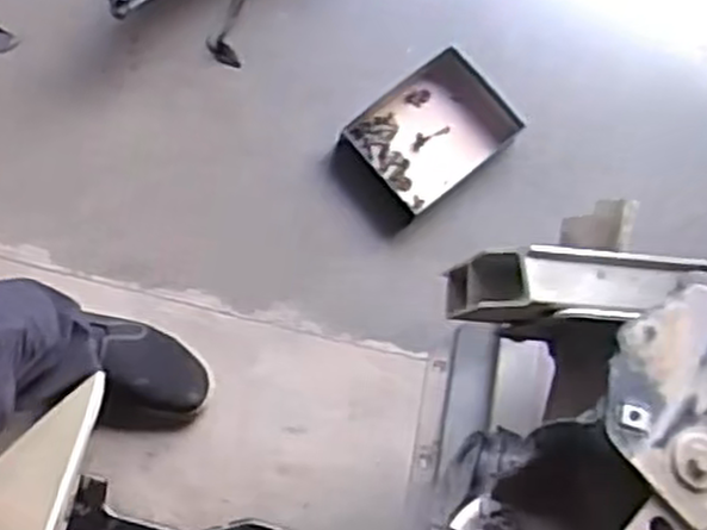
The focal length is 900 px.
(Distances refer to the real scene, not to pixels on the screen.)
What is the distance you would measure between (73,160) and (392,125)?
491 mm

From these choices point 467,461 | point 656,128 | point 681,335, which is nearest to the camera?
point 681,335

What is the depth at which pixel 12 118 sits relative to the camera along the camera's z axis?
4.414 ft

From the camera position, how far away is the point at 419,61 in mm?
1451

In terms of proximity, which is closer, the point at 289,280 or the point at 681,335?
the point at 681,335

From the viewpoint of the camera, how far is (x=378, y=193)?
1379mm

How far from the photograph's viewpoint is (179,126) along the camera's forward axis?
1.352 metres

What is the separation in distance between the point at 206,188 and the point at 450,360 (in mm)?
485

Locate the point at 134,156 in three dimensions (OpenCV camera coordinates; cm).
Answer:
(-33.4, -16.6, 135.5)

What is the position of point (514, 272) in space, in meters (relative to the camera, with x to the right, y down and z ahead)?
(0.112, 0.005, 0.649)

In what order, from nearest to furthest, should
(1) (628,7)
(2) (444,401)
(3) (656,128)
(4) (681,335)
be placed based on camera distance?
(4) (681,335)
(2) (444,401)
(3) (656,128)
(1) (628,7)

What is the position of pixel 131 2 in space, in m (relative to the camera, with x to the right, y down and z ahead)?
(-0.312, -0.370, 1.258)

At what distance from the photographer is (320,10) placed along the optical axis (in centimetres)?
140.5

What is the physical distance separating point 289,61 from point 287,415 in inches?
21.21

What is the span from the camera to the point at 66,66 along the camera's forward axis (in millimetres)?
1337

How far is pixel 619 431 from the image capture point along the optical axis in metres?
0.419

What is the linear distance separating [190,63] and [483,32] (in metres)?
0.479

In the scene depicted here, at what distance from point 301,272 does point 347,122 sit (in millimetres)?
250

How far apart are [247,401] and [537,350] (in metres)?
0.431

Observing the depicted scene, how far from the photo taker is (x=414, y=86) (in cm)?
139.8

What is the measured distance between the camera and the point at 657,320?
0.448m

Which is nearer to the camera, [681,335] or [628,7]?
[681,335]

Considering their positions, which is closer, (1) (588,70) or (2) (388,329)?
(2) (388,329)
